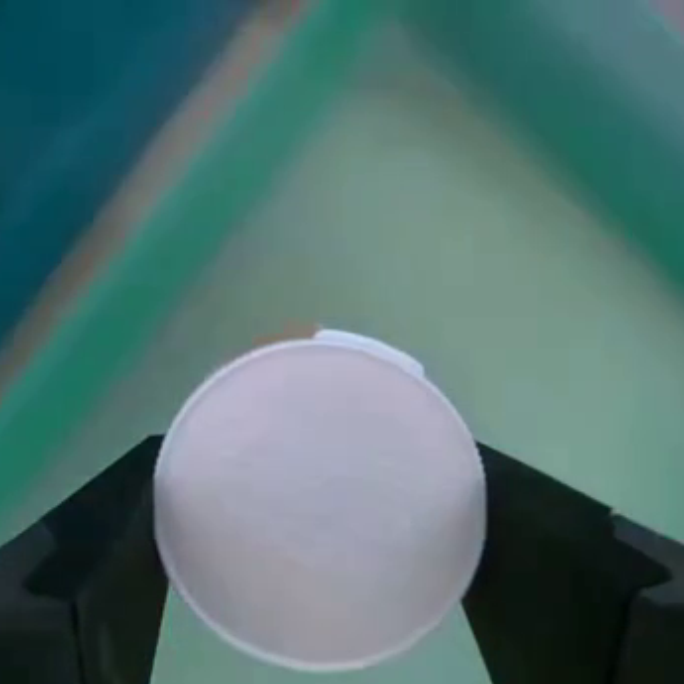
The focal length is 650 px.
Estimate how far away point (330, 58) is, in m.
0.182
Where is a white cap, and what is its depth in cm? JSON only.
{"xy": [320, 478], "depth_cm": 8.5}
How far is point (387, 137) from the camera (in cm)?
18.3
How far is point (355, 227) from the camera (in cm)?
18.4
